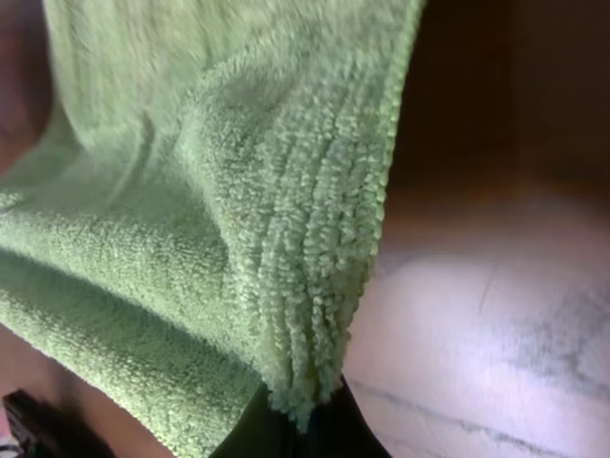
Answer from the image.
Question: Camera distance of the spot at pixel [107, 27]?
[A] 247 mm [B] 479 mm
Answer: A

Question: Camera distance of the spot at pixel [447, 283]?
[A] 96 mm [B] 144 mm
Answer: B

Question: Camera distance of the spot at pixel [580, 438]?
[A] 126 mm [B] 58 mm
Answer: A

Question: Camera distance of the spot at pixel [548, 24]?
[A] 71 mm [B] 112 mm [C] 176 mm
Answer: B

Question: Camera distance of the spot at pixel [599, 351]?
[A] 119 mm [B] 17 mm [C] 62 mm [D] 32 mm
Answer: A

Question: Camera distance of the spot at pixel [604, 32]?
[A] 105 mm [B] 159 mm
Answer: A

